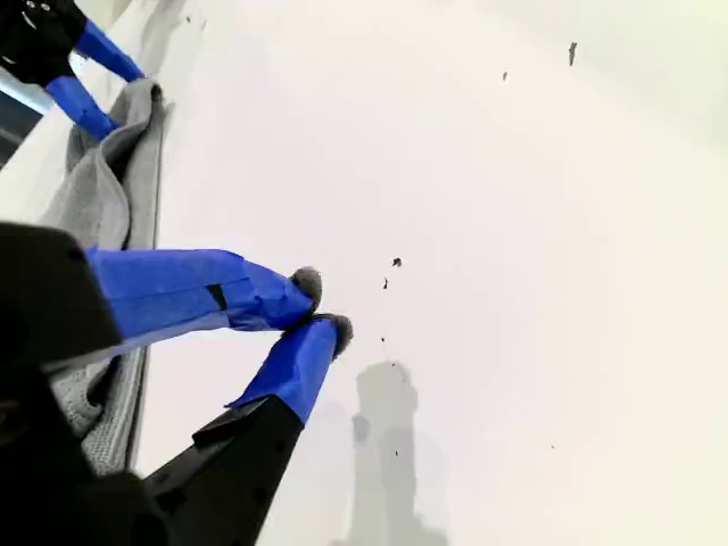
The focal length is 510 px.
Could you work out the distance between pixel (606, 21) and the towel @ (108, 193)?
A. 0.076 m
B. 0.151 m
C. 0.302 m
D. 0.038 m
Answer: C
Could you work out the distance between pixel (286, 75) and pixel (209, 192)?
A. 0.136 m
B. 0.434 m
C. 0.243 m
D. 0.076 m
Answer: D
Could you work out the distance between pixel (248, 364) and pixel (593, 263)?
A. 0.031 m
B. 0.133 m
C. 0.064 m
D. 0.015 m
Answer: B
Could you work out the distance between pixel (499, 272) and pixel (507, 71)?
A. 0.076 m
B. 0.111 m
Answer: A
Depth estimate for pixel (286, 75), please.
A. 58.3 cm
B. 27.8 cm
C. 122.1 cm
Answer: B
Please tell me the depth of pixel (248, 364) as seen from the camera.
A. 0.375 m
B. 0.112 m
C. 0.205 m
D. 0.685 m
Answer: C
